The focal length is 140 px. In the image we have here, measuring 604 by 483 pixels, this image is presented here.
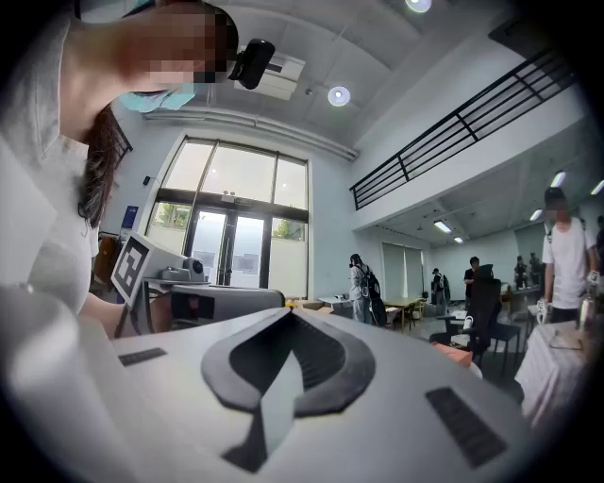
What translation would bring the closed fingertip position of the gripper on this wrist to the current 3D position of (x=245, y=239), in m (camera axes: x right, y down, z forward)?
(-1.102, -0.117, 2.867)

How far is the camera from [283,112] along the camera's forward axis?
311.9 centimetres

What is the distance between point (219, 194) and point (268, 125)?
2.186 m

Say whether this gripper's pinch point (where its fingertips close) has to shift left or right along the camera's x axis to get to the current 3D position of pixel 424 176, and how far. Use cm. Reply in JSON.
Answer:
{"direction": "right", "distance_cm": 224.8}

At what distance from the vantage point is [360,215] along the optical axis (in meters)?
3.470

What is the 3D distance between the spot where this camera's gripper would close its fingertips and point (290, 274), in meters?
3.157

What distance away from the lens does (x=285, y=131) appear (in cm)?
321.4

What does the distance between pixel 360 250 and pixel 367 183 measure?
1838 mm

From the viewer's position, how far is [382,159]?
9.828 feet

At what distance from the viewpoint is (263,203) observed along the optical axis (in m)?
3.202

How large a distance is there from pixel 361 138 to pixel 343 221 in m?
2.575

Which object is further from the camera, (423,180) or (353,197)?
(353,197)

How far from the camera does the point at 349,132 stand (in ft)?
11.951

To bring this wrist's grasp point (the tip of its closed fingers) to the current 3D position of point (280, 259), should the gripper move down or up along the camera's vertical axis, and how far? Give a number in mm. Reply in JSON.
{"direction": "down", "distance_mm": 349}

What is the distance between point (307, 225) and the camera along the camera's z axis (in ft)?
11.686

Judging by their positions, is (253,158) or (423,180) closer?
(423,180)

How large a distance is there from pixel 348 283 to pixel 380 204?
6.693ft

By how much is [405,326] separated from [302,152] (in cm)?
564.1

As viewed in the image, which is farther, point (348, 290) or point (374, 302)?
point (348, 290)

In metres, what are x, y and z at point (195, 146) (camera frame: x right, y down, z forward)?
(-2.680, -2.527, 2.873)

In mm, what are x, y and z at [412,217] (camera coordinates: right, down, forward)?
(3081, -659, 3164)

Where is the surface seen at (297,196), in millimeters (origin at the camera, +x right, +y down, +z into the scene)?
(12, -1207, 3676)

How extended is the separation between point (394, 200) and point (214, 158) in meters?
4.320

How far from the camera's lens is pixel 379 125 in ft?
9.587

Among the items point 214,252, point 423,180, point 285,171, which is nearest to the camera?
point 423,180

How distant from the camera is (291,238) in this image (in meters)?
3.388

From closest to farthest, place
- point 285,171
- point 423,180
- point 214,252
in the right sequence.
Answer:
point 423,180 → point 214,252 → point 285,171
